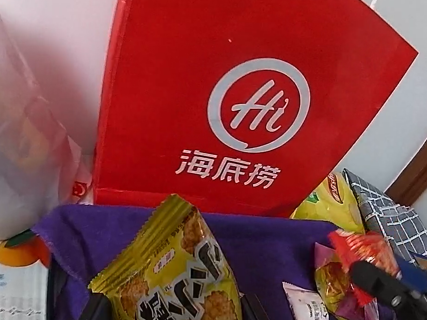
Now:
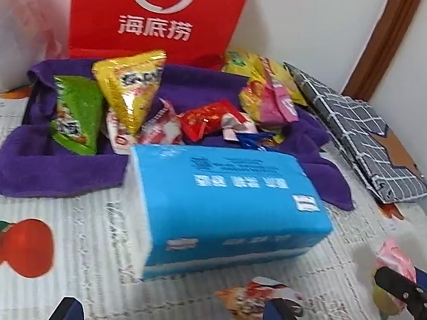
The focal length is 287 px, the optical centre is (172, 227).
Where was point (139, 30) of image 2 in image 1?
[206, 172]
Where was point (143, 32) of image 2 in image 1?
[211, 175]
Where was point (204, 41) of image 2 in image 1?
[287, 187]
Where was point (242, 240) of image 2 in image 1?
out of view
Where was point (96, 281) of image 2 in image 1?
out of view
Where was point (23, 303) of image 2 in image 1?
out of view
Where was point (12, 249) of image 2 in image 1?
out of view
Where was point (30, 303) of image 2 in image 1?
out of view
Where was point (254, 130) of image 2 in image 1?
out of view
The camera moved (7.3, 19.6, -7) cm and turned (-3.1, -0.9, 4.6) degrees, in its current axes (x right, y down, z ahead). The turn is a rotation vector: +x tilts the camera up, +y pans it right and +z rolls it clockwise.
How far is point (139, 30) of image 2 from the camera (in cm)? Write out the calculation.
Match in image 1: (206, 172)
Lens distortion: too large to triangulate
Depth by eye ~ 30.9 cm
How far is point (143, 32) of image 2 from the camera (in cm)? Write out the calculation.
Match in image 1: (211, 175)
Lens distortion: too large to triangulate
Depth by eye ~ 31.2 cm
